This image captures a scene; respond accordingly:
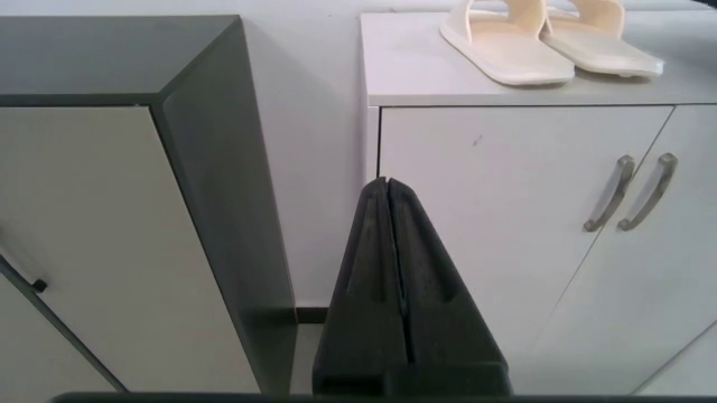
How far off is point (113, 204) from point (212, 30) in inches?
9.09

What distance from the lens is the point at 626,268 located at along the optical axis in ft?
1.31

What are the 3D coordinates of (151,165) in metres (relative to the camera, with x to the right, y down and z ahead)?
(-0.189, -0.039, 0.330)

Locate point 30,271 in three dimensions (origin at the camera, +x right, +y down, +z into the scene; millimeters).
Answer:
(-379, 74, 414)

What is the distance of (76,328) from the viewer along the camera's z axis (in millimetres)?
489

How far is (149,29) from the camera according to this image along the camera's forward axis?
43.4cm

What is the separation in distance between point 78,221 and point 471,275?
1.366 ft

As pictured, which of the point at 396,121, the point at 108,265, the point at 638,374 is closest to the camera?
the point at 396,121

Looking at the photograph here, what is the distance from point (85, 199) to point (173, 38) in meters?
0.20

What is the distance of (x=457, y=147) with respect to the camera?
301 millimetres

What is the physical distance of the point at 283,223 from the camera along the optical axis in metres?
0.73

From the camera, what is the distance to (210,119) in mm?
400

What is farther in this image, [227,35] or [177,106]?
[227,35]

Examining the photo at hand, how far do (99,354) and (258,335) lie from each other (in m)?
0.23

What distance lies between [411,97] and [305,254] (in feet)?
1.80

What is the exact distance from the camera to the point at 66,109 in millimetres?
298

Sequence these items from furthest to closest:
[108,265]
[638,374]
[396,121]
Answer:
1. [638,374]
2. [108,265]
3. [396,121]

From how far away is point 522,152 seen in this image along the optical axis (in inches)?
11.96

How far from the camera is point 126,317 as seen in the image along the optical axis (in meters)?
0.47

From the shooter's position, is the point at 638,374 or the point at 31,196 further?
the point at 638,374

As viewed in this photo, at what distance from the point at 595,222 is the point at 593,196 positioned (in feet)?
0.11

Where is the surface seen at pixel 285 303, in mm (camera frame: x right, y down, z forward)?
(-159, 208, 781)

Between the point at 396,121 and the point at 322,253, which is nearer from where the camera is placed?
the point at 396,121
